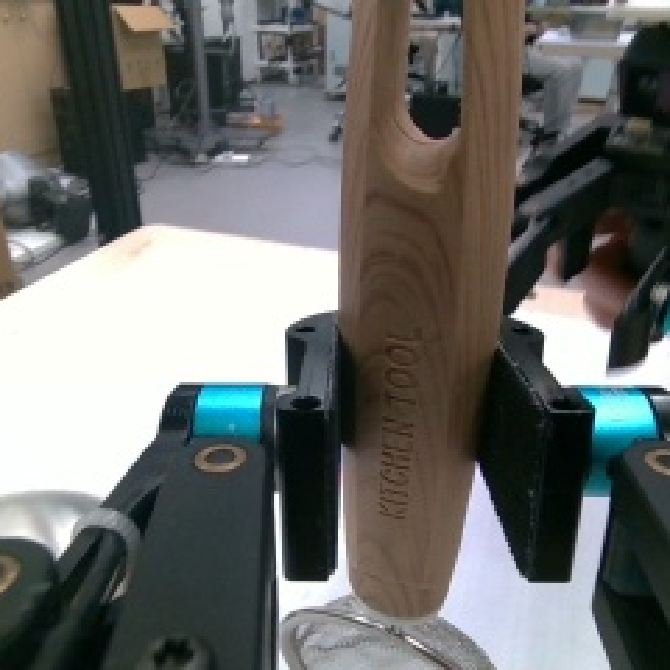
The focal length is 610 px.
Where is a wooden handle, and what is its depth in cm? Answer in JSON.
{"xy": [425, 188], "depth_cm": 8.1}
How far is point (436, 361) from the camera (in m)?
0.089
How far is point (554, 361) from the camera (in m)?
0.477
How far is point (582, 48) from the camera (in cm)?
245.2
